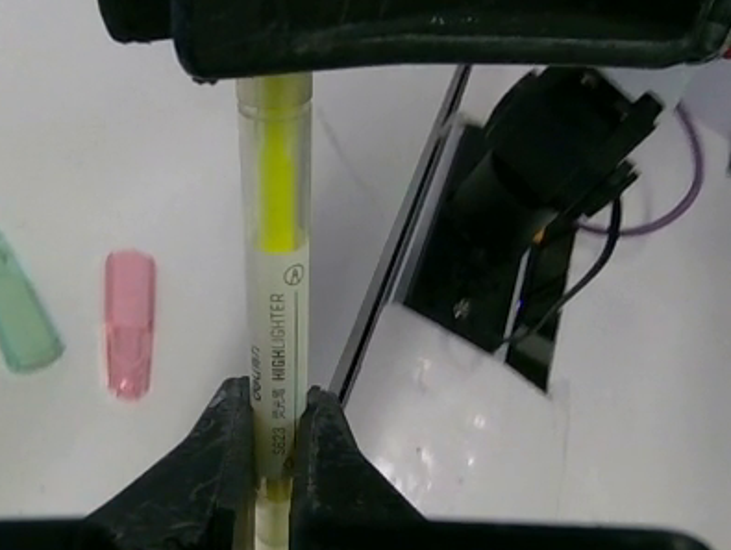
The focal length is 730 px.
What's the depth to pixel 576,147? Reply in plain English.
I'd say 41.6 cm.
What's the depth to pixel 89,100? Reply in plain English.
I'd say 45.4 cm.
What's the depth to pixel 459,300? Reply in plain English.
I'd say 48.5 cm.
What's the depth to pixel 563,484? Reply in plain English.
I'd say 45.2 cm.
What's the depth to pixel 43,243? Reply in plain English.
I'd say 38.9 cm.
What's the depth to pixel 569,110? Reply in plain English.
I'd say 41.6 cm.
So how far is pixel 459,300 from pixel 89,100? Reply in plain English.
Approximately 27.0 cm.
